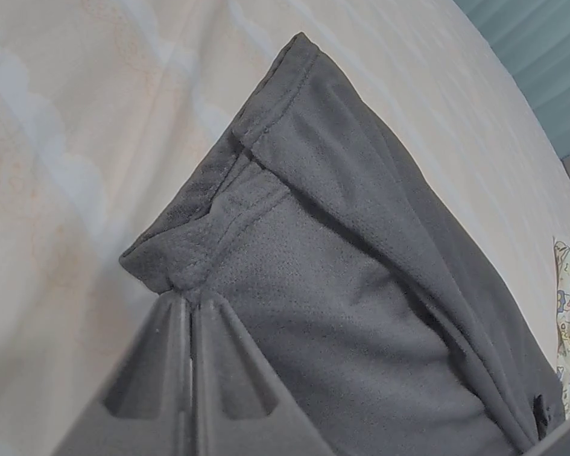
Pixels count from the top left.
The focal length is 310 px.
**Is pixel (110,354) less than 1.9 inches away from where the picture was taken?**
no

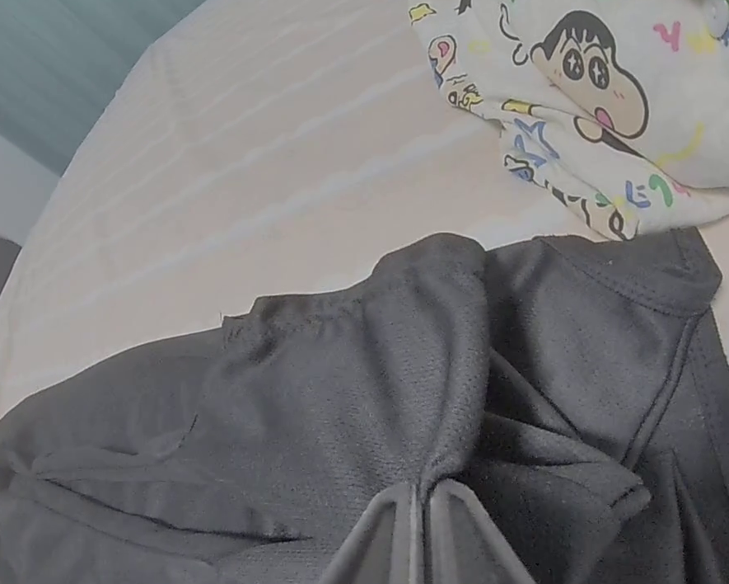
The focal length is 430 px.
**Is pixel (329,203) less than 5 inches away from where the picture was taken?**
no

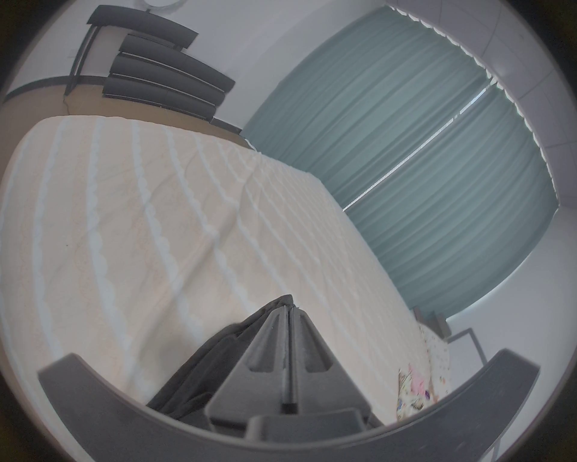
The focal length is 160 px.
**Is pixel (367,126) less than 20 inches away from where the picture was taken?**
no

